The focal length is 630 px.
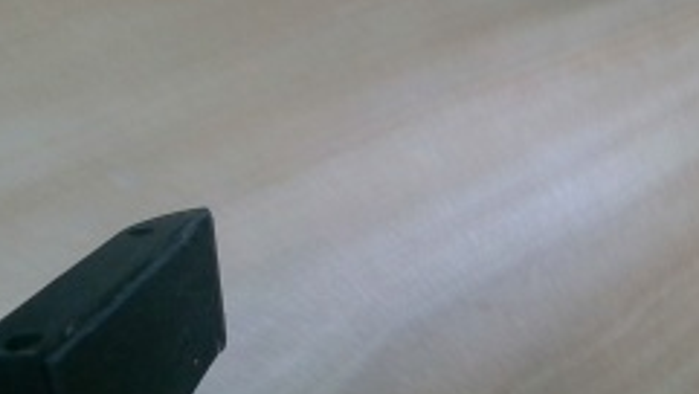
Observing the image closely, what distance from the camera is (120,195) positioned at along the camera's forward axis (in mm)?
154

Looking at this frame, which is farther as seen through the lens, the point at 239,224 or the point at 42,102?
the point at 42,102

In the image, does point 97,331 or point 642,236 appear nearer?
point 97,331

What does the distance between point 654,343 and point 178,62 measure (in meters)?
0.14

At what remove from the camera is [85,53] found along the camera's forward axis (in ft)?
0.60

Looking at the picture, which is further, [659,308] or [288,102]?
[288,102]

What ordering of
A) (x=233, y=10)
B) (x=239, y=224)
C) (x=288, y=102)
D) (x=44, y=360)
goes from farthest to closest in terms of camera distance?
(x=233, y=10)
(x=288, y=102)
(x=239, y=224)
(x=44, y=360)

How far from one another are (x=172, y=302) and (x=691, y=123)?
0.472 ft

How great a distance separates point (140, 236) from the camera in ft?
0.28

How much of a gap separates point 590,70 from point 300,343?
0.11m

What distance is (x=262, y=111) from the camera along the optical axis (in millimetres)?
168

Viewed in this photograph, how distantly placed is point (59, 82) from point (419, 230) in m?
0.10

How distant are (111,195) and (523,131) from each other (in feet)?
0.33

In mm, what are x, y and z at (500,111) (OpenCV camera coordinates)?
(41, -23, 165)

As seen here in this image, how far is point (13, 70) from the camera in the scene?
17.8 cm

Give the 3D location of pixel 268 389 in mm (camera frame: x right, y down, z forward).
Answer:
(-15, 38, 126)

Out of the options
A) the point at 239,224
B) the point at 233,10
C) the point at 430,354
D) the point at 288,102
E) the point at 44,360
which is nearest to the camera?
the point at 44,360

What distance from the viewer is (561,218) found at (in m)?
0.14

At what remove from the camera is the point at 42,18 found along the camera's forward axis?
19.0cm

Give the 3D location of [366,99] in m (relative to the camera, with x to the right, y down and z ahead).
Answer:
(0.005, -0.026, 0.169)

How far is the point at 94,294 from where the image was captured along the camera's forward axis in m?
0.07

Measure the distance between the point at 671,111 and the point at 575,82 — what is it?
0.090ft

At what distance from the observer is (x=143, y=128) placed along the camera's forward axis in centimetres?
16.5
